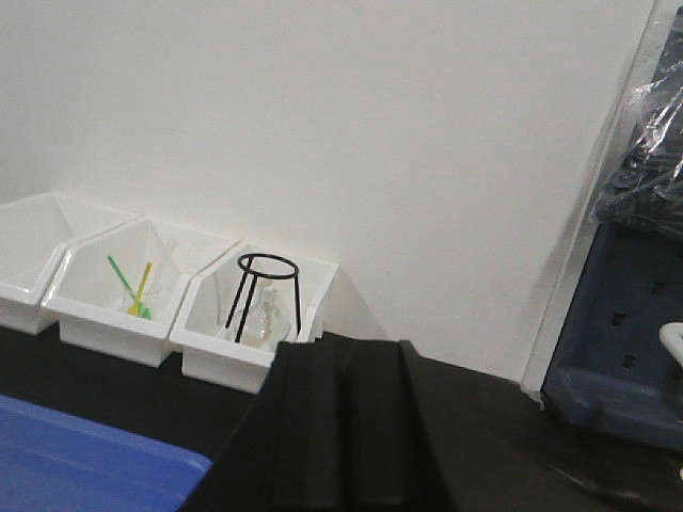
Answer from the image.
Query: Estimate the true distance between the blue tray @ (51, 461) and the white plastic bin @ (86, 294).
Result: 26 cm.
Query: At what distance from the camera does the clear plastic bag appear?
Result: 63 cm.
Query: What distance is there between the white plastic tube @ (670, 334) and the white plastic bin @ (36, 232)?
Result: 86 cm.
